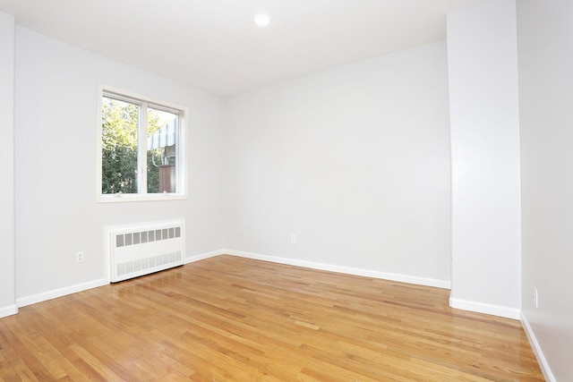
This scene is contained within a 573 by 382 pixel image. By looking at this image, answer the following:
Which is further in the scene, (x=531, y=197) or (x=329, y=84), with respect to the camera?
(x=329, y=84)

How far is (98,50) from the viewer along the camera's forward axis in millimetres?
3307

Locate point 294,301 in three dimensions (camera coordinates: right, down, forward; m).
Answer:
(0.08, 1.12, 2.86)

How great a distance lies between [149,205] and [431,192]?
12.0 feet

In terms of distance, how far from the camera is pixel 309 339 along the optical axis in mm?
2104

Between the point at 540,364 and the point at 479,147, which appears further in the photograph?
the point at 479,147

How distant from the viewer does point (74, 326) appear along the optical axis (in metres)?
2.33

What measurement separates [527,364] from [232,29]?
364 cm

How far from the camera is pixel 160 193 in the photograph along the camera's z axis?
13.8ft

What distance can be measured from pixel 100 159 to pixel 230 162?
2032mm

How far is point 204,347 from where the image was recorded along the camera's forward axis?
2008mm

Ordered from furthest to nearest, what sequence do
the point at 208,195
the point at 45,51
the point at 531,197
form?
the point at 208,195 > the point at 45,51 > the point at 531,197

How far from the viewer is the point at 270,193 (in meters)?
4.50

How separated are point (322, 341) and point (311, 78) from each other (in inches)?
134

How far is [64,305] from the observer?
2.78m

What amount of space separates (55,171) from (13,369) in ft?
6.59

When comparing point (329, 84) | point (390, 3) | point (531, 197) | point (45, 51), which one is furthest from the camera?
point (329, 84)

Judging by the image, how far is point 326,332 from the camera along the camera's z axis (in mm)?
2205

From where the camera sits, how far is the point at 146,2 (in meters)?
2.47

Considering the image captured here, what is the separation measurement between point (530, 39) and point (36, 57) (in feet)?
14.6

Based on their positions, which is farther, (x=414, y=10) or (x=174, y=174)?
(x=174, y=174)

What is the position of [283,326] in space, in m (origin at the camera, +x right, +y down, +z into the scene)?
(-0.03, 1.11, 2.32)

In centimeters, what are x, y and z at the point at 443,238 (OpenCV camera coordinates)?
(176, 53, 314)
